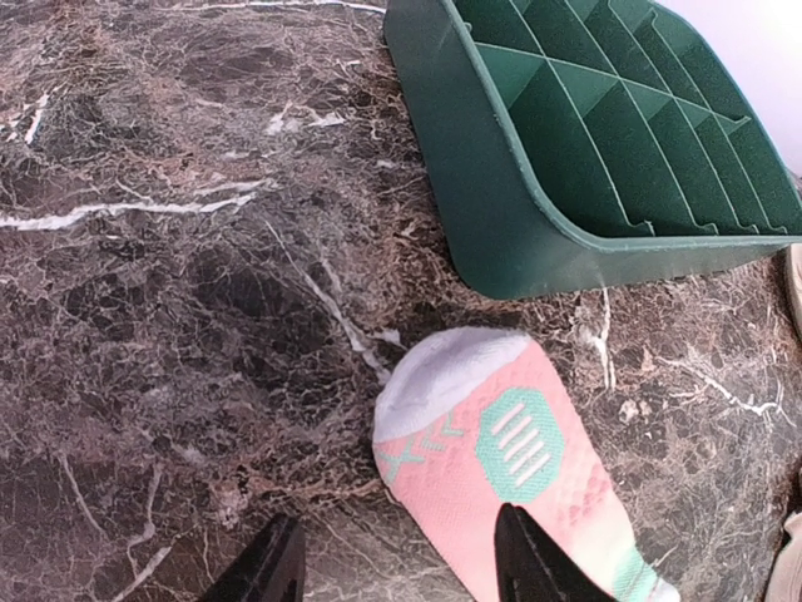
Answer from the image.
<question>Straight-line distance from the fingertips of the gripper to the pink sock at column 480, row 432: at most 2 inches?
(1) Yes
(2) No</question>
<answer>(2)</answer>
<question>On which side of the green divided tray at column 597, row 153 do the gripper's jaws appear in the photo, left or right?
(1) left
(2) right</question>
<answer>(1)</answer>
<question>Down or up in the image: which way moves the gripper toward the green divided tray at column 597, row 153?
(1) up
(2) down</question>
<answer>(1)</answer>
